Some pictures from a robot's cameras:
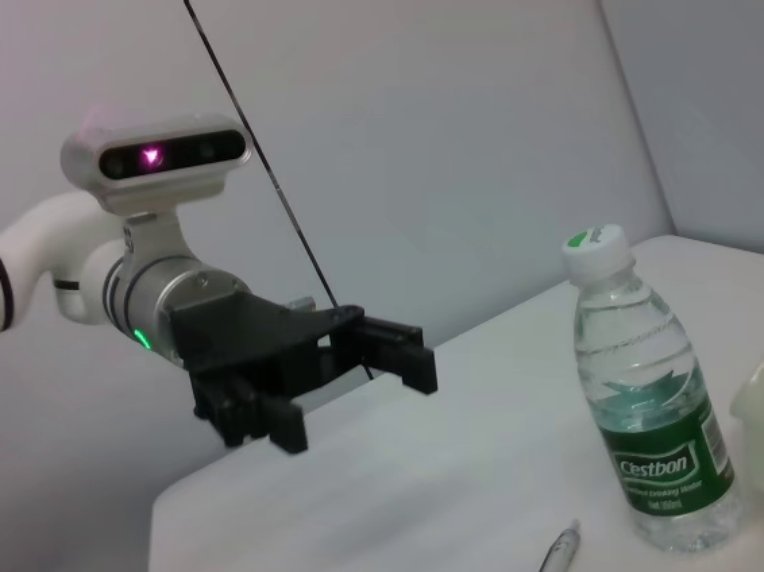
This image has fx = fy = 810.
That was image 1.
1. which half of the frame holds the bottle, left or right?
Right
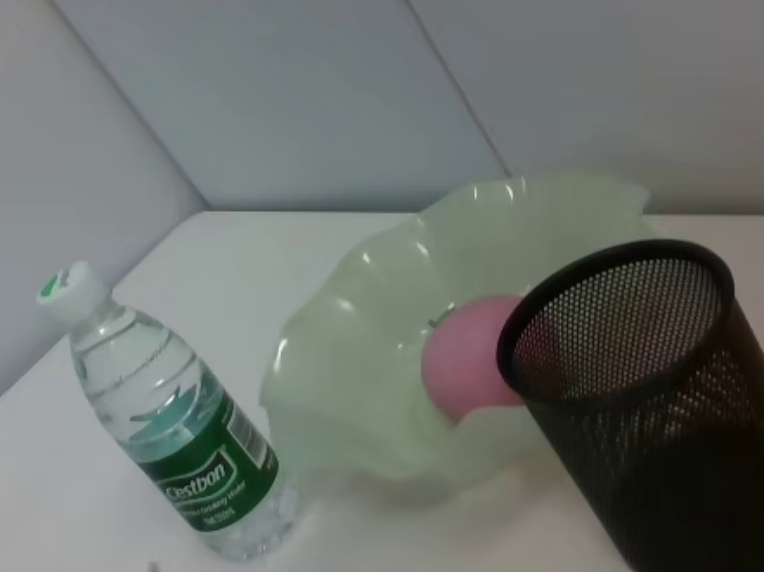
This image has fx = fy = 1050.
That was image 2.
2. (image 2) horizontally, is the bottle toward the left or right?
Left
